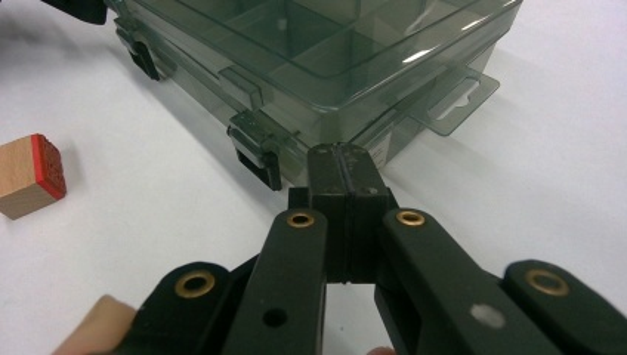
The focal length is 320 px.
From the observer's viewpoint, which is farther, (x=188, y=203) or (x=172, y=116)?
(x=172, y=116)

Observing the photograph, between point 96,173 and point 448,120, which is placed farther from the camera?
point 96,173

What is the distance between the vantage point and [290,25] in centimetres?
17.7

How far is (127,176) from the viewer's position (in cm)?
15.8

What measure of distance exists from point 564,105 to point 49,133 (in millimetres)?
284

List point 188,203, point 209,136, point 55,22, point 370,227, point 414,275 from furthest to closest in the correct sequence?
point 55,22 → point 209,136 → point 188,203 → point 370,227 → point 414,275

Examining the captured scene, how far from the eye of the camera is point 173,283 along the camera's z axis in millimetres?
60

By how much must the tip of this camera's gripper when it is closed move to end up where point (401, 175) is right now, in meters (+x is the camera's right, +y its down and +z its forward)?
(0.033, -0.010, 0.038)

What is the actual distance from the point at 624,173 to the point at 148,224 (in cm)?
21.5

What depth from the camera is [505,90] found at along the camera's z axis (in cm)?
18.1

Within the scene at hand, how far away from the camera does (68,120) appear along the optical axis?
185mm

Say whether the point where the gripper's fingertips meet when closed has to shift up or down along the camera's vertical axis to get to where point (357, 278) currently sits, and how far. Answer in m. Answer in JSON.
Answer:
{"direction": "down", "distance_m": 0.019}

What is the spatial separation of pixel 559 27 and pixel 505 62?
5.9 cm

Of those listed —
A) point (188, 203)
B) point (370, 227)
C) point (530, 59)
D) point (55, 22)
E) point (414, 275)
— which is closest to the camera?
point (414, 275)

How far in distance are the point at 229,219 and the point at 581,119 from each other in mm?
184

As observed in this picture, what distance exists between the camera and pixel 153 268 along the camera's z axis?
0.425 ft

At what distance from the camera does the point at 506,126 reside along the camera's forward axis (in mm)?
165

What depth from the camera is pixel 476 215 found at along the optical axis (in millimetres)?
136

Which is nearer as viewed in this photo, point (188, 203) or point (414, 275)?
point (414, 275)

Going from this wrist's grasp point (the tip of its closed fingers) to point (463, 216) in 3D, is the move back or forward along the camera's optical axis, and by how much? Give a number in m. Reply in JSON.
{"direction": "forward", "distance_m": 0.024}

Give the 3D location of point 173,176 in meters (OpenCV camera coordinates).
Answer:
(-0.068, -0.001, 0.157)

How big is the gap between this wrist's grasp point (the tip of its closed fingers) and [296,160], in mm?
24

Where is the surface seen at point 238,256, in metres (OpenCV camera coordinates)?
(-0.030, 0.032, 0.130)

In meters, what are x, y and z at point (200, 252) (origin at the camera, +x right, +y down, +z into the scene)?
(-0.046, 0.031, 0.133)

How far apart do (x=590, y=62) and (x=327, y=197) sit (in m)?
0.210

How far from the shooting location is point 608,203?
5.36 inches

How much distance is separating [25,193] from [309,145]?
0.132m
